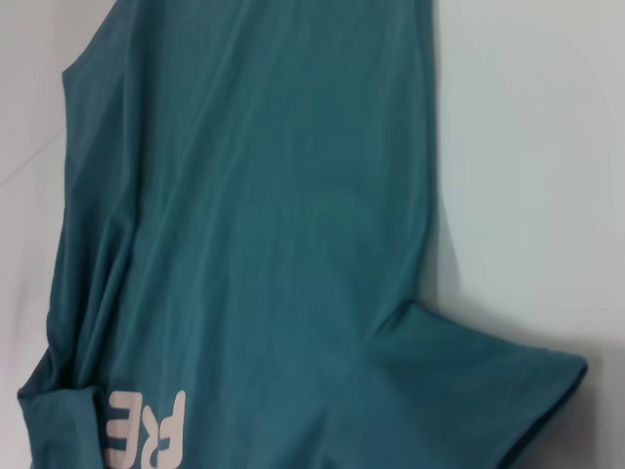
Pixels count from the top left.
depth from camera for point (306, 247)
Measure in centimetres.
~33.1 cm

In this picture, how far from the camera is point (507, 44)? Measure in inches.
~10.7 in

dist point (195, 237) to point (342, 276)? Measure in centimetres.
~15.0 cm

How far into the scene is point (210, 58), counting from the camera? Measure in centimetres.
~46.5 cm

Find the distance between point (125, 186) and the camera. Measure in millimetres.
~490 mm

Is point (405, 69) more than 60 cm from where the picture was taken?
No

